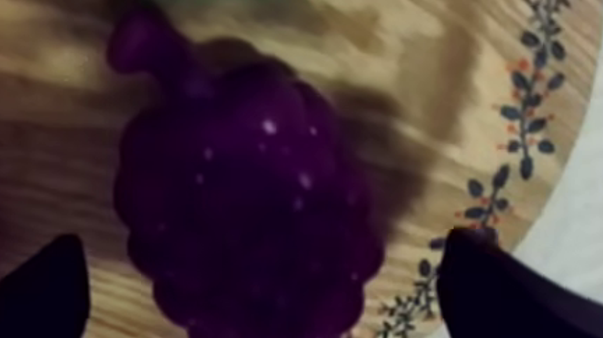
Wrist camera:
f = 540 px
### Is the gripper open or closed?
Open

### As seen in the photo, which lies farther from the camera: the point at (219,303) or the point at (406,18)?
The point at (406,18)

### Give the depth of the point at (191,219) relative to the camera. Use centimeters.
Approx. 12.7 centimetres

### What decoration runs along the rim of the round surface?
A vine pattern with dark blue-grey leaves and small orange-red dots runs along the rim.

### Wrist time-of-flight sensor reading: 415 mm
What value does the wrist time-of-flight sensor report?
415 mm

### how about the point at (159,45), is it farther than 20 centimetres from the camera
No

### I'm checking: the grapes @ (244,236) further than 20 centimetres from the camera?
No

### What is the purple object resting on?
A round wooden board or plate

